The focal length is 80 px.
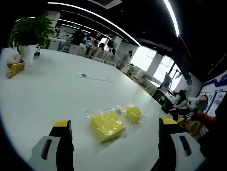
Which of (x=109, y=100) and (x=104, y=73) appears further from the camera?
(x=104, y=73)

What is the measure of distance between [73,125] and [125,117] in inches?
8.51

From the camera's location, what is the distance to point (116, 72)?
94.9cm

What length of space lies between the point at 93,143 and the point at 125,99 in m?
0.339

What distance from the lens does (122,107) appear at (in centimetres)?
37.2

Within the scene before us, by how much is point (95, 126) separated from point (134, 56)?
20.639ft

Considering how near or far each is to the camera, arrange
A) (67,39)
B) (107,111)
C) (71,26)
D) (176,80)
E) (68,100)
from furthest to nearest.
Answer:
(71,26) → (176,80) → (67,39) → (107,111) → (68,100)

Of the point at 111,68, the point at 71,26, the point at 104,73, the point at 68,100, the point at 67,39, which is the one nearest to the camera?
the point at 68,100

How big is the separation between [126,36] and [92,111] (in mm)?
6573

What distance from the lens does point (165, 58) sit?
154.33 inches

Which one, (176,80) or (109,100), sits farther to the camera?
(176,80)

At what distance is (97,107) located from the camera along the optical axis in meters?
0.290

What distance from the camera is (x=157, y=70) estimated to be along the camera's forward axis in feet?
14.208

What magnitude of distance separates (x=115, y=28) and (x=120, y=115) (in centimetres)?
588.9

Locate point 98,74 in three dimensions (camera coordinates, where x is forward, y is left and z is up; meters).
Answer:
(0.596, 0.125, 0.083)

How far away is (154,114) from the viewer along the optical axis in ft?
1.470

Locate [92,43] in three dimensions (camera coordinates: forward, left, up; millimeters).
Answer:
(2973, 941, 1910)

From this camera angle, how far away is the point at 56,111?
0.175 m

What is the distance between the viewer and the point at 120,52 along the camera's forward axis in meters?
6.653

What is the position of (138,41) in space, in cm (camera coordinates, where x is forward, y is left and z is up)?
(490.7, -195.2, 336.2)

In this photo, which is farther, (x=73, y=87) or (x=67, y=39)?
(x=67, y=39)

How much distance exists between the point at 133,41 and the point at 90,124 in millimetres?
6702

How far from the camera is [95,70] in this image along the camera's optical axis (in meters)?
0.679
